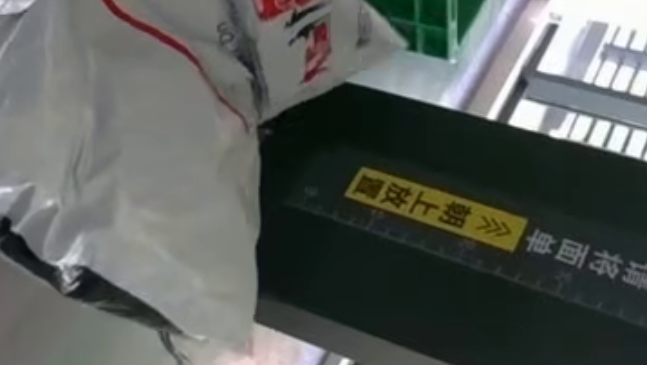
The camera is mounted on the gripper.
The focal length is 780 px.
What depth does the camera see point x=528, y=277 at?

approx. 34.3 centimetres

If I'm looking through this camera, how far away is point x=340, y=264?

approx. 36.3 centimetres

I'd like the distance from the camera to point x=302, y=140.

approx. 41.4 centimetres

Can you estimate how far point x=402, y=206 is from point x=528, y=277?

approx. 7.1 centimetres

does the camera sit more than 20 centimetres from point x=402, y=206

yep

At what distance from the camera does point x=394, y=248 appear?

approx. 36.5 centimetres

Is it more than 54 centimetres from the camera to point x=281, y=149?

nope

